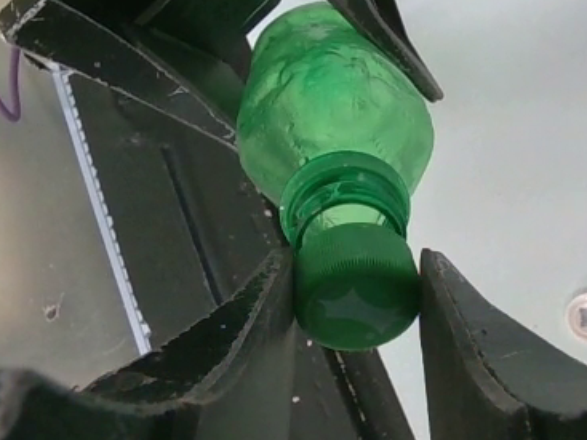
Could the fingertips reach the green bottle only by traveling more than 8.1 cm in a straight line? No.
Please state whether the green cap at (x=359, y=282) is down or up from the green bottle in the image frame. down
